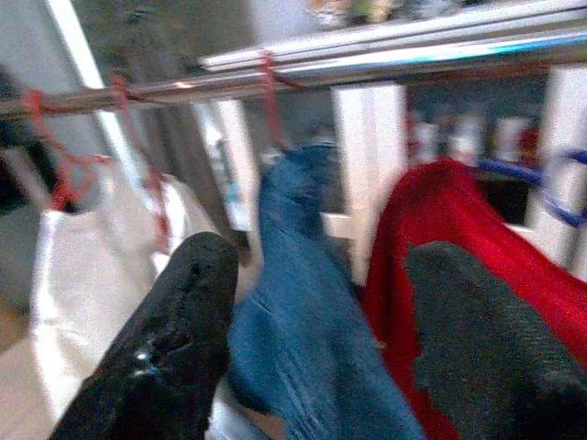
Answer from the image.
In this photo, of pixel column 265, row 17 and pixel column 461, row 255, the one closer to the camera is pixel column 461, row 255.
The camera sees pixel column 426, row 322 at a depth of 0.092 m.
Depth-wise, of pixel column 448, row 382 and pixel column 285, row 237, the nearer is pixel column 448, row 382.
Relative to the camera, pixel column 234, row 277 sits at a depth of 0.093 m.
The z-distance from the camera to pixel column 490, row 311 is 0.070 m.
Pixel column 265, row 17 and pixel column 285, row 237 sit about 0.887 m from each other.
